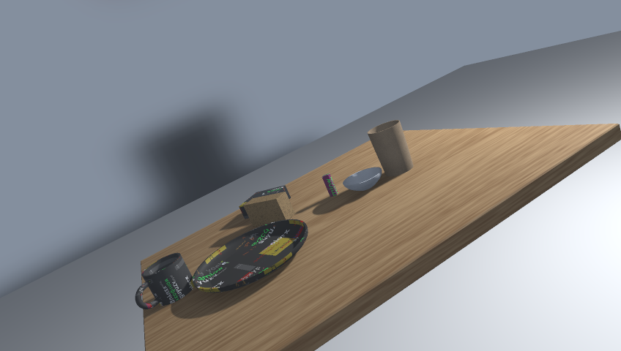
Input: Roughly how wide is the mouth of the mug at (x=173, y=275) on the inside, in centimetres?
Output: 6.8 cm
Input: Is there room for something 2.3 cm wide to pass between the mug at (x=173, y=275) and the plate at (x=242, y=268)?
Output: no
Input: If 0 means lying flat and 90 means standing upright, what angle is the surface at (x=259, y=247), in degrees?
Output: 0 deg
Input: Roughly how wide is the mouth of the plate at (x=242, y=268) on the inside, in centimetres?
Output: 21.8 cm
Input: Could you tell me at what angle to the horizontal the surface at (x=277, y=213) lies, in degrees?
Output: 90 deg
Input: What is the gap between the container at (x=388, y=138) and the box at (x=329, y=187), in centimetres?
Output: 11.1 cm
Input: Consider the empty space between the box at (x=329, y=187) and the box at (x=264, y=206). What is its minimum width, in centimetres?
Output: 8.7 cm
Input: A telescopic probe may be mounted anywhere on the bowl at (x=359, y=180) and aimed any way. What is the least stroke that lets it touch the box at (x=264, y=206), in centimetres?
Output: 12.3 cm
